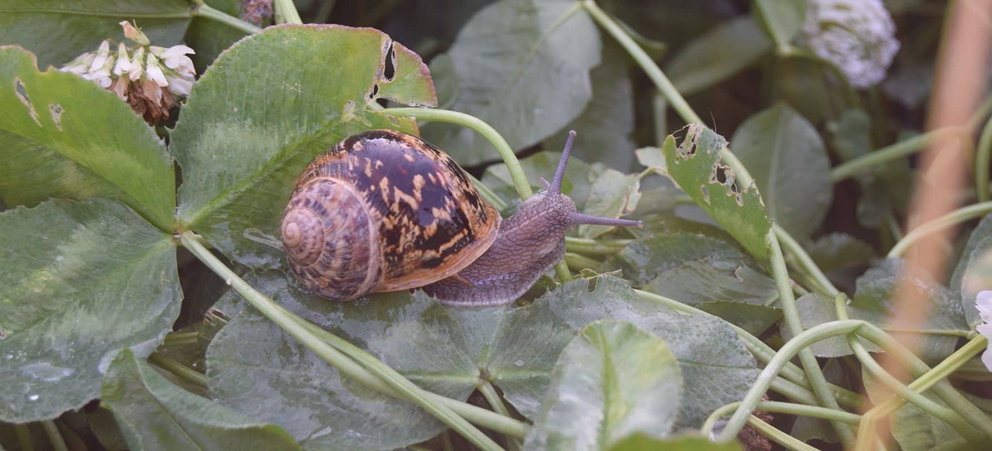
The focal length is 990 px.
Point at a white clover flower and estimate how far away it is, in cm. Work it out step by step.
Location: (140, 73)
Edge pixels: (76, 58), (192, 86)
Span in the image = √((192 - 76)² + (86 - 58)²) = 119 px
True span ≈ 1.7 cm
Distance = focal length · true span / span in the image = 990 · 1.7 / 119 = 14.1 cm
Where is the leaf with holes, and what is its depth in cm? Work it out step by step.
Location: (282, 122)
Edge pixels: (179, 213), (381, 33)
Span in the image = √((381 - 179)² + (213 - 33)²) = 271 px
True span ≈ 3.9 cm
Distance = focal length · true span / span in the image = 990 · 3.9 / 271 = 14.2 cm
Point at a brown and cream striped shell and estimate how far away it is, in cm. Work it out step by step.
Location: (383, 217)
Edge pixels: (282, 231), (494, 207)
Span in the image = √((494 - 282)² + (231 - 207)²) = 213 px
True span ≈ 3.1 cm
Distance = focal length · true span / span in the image = 990 · 3.1 / 213 = 14.4 cm
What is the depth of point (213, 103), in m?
0.140
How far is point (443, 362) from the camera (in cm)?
13.6
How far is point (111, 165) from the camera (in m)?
0.139
